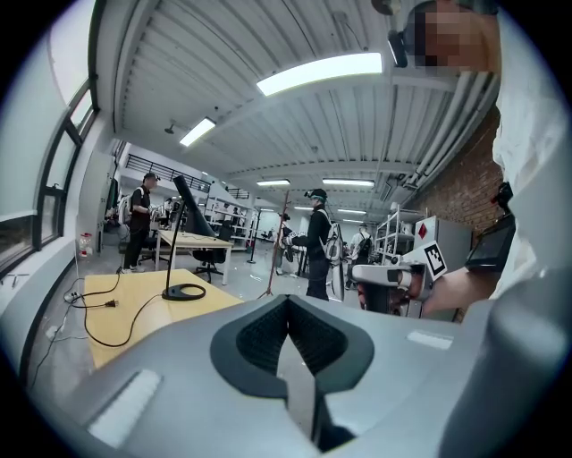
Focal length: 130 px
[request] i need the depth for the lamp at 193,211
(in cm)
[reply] 50.4cm
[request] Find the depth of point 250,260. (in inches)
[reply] 155.6in
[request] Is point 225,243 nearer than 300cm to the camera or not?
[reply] yes
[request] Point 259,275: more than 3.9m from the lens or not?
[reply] no
